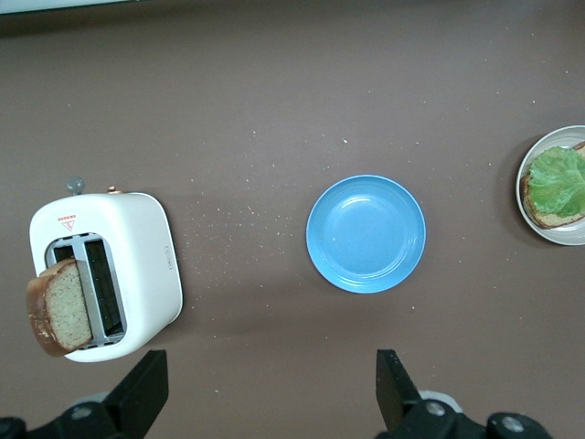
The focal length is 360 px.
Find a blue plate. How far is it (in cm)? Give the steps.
Pixel: (365, 234)
Edge pixels: (305, 234), (426, 234)
Size in pixels = 426 - 305 = 121 px
Actual size ≈ 20.0 cm
Depth = focal length * actual size / size in pixels = 360 * 20.0 / 121 = 59.5 cm
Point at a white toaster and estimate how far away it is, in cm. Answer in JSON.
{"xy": [143, 260], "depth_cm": 48.5}
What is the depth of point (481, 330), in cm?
62.0
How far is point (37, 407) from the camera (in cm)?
63.7
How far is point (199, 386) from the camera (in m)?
0.633
